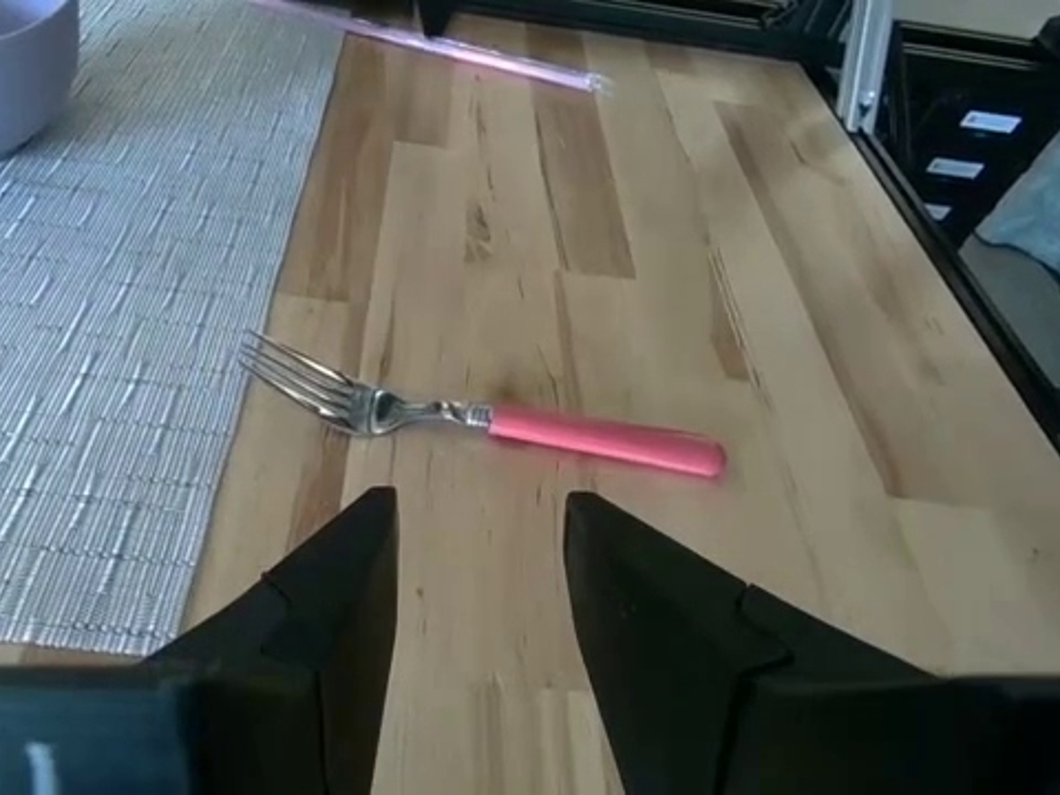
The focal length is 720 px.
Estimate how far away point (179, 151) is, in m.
0.392
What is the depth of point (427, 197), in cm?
39.1
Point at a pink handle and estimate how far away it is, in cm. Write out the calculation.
Location: (661, 449)
Edge pixels: (493, 416), (725, 460)
Size in the image = √((725 - 493)² + (460 - 416)²) = 236 px
Real size ≈ 9.4 cm
Depth = focal length × real size / size in the image = 720 × 9.4 / 236 = 28.7 cm
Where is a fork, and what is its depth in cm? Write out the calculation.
Location: (363, 409)
Edge pixels: (246, 370), (706, 476)
Size in the image = √((706 - 246)² + (476 - 370)²) = 472 px
Real size ≈ 19.2 cm
Depth = focal length × real size / size in the image = 720 × 19.2 / 472 = 29.3 cm
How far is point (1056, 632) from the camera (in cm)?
25.9
